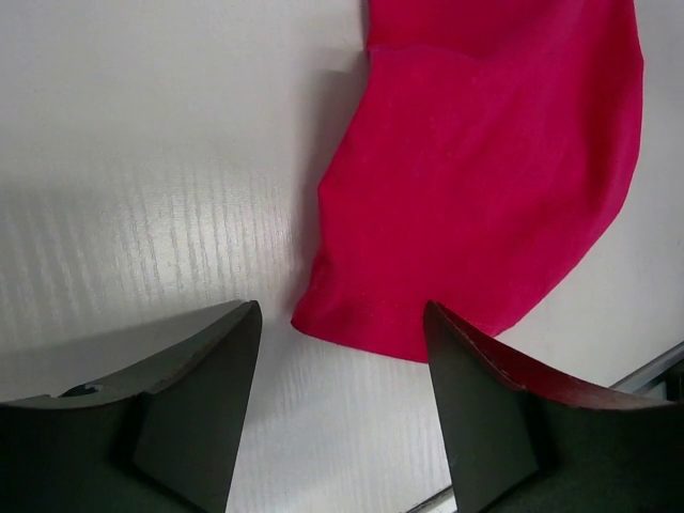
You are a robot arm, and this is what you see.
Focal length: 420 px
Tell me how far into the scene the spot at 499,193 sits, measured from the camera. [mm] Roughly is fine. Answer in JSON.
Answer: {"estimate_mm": 200}
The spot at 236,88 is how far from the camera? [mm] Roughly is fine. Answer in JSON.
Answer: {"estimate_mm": 145}
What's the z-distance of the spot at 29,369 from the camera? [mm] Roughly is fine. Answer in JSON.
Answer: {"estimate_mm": 114}
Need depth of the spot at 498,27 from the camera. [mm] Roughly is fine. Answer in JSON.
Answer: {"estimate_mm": 194}
